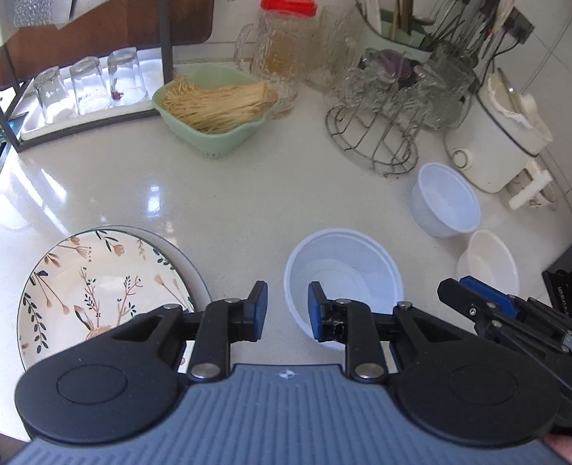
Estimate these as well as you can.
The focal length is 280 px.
Comparing how far the green basket @ x=215, y=105 and the floral plate @ x=96, y=287 are from the camera, the nearer is the floral plate.
From the lens, the white counter @ x=229, y=198 is about 12.5 inches away.
The distance of the green basket @ x=215, y=105 from the floral plate @ x=96, y=287 is about 9.3 inches.
The depth of pixel x=394, y=290 is 10.0 inches.
Looking through the camera, the cream bowl @ x=488, y=265 is about 13.3 inches away.
Comparing pixel x=481, y=295 and pixel x=352, y=277, the smaller distance from the camera belongs to pixel x=481, y=295.
Of pixel x=270, y=78 and pixel x=159, y=337, the more distant from the viewpoint is pixel x=270, y=78.
The depth of pixel x=155, y=293 is 8.7 inches.
